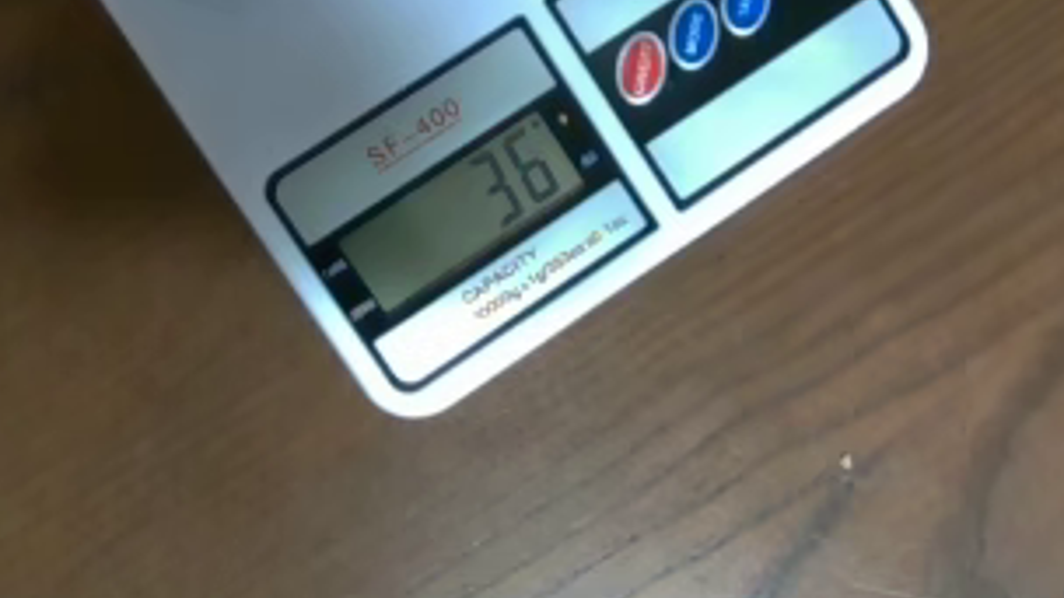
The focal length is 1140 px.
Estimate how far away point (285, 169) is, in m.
0.241
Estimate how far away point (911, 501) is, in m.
0.266
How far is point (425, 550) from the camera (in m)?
0.257
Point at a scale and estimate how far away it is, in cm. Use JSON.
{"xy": [512, 12], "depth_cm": 24.8}
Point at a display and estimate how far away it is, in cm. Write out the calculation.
Location: (498, 187)
Endpoints: (361, 275), (563, 148)
Size in the image = √((563 - 361)² + (275 - 148)²) = 239 px
Physical size ≈ 5.2 cm
Distance from the camera = focal length · physical size / size in the image = 1140 · 5.2 / 239 = 24.8 cm
